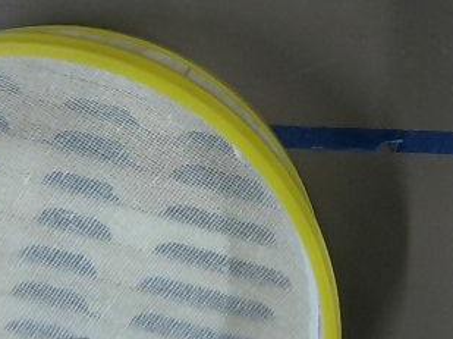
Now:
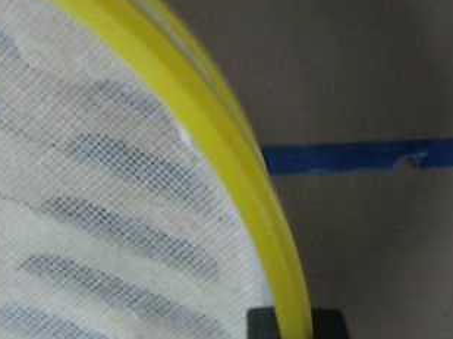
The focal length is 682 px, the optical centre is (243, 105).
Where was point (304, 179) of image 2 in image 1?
[308, 153]
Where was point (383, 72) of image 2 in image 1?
[374, 76]
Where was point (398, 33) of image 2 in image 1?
[387, 47]
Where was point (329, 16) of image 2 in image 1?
[336, 31]
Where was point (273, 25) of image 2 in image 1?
[294, 34]
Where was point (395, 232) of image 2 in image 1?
[374, 201]
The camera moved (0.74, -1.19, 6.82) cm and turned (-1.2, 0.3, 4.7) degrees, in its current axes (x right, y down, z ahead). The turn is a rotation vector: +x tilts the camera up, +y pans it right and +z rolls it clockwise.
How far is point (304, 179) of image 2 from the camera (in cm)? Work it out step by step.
In image 1: (308, 153)
Lens distortion: small
Without the rotation = (308, 153) rotated by (1.2, -0.3, -4.7) degrees = (307, 133)
Disparity in y = 133 - 179 = -46 px
Pixels from centre = 133 - 105 = 28 px
Depth = (focal length × move down - pixels from centre × move ahead) / disparity = (682 × (-1.19) - 28 × 6.82) / (-46) = (-811.58 - 190.96) / (-46) = -1002.54 / (-46) = 21.8 cm
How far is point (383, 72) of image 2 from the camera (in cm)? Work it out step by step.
In image 1: (374, 76)
Lens distortion: small
Without the rotation = (374, 76) rotated by (1.2, -0.3, -4.7) degrees = (367, 51)
Disparity in y = 51 - 72 = -21 px
Pixels from centre = 51 - 105 = -54 px
Depth = (focal length × move down - pixels from centre × move ahead) / disparity = (682 × (-1.19) - (-54) × 6.82) / (-21) = (-811.58 - (-368.28)) / (-21) = -443.3 / (-21) = 21.1 cm
